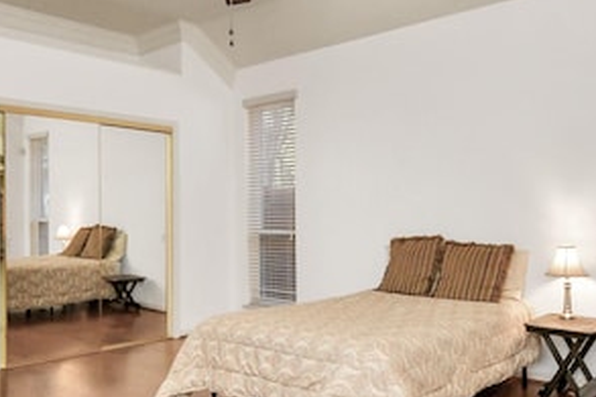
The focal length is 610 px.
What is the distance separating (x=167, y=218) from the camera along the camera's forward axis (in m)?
6.24

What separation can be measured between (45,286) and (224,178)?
2084 mm

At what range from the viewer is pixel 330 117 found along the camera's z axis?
19.2 feet

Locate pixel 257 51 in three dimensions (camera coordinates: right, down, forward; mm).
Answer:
(-396, -1507, 6433)

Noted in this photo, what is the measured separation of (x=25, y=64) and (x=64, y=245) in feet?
5.20

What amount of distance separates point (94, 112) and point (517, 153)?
3.67m

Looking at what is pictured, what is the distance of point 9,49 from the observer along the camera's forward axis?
521cm

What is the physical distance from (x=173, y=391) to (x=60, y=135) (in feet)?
9.49

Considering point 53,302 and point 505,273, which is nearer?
point 505,273

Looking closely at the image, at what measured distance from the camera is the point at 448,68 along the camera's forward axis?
4.94 metres

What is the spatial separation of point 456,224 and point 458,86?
112 centimetres

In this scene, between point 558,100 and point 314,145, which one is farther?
point 314,145

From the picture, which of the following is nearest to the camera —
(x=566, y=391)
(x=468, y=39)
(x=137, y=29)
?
(x=566, y=391)

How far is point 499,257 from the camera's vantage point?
14.1ft

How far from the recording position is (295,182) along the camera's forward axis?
6.19m

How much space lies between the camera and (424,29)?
5.13m

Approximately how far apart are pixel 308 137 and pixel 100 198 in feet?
6.65

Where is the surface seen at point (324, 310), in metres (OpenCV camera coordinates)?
(0.18, 0.73, 3.96)

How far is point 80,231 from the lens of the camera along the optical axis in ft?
19.0

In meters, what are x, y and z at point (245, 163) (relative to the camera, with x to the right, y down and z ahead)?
(-0.55, -0.37, 6.75)

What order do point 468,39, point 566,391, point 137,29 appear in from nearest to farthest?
point 566,391 < point 468,39 < point 137,29

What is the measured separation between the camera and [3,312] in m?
5.19
